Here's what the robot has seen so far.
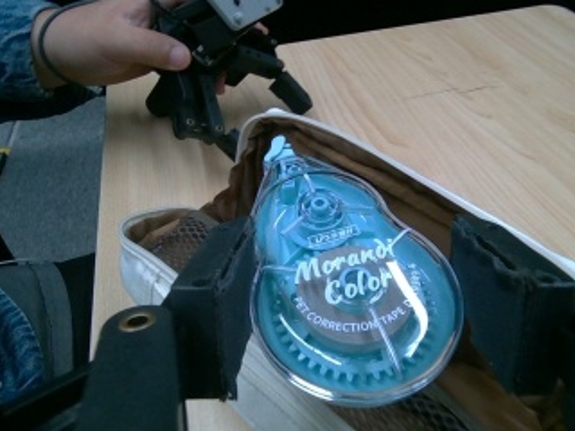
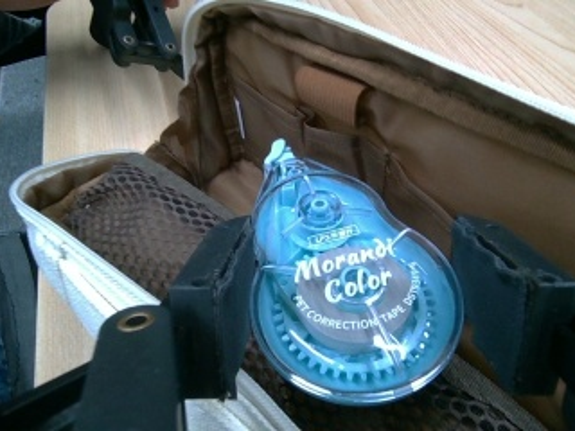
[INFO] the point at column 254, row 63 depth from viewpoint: 0.16 meters
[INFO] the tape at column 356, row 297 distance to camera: 0.08 meters
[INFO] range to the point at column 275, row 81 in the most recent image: 0.15 meters
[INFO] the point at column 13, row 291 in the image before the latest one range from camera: 0.34 meters
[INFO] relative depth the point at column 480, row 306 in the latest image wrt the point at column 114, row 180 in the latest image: -0.08 meters
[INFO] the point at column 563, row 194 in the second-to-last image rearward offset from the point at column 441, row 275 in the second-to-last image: 0.20 meters
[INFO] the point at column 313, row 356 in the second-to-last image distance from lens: 0.08 meters
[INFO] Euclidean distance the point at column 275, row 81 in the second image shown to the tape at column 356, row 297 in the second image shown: 0.10 meters
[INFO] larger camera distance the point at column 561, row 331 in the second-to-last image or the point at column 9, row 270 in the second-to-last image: the point at column 9, row 270 in the second-to-last image
